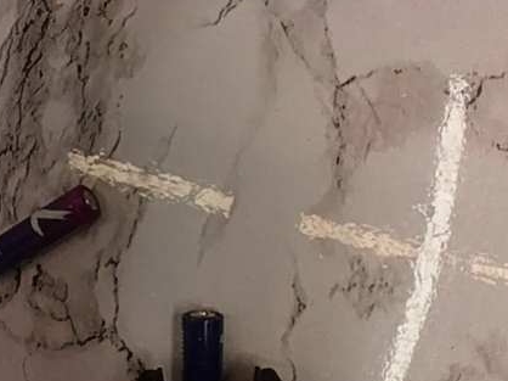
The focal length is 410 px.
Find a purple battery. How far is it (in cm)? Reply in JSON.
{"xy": [33, 234], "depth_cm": 10.1}
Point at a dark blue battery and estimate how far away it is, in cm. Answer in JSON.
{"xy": [199, 354], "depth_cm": 9.4}
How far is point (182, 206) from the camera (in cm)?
10.5
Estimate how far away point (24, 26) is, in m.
0.119
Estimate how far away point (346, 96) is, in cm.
10.2
